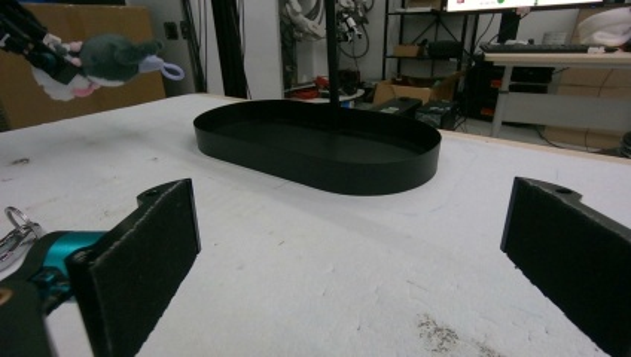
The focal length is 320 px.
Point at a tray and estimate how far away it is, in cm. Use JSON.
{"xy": [348, 152], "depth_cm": 35.7}
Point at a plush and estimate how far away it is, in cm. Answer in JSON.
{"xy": [110, 58], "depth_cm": 34.2}
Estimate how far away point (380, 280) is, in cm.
18.2
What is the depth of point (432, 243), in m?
0.210
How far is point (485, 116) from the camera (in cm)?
259.2
